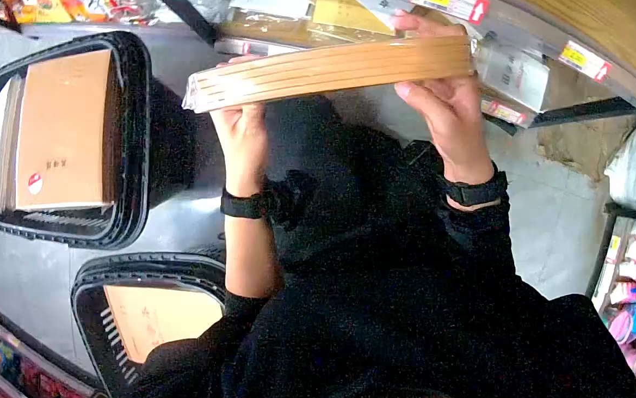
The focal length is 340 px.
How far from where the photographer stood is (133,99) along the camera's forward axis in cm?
47.8

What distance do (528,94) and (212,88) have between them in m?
0.845

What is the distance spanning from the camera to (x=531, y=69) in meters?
0.718

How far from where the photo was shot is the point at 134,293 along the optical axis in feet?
1.841

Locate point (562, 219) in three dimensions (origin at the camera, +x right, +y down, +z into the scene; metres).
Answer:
(0.900, 0.088, 1.000)

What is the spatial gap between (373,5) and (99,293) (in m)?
0.845

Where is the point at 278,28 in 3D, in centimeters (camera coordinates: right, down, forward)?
(-9.9, -41.8, 74.8)

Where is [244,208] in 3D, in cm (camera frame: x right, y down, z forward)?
(-7.6, 1.0, 34.3)

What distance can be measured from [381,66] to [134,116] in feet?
1.472

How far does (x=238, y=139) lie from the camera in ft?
0.997

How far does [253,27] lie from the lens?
2.448 feet

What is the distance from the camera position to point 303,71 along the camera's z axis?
0.203 metres

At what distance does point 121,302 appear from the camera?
56.7 cm

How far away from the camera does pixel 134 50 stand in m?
0.473

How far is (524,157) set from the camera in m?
0.916

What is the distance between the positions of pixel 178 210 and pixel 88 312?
1.473 feet
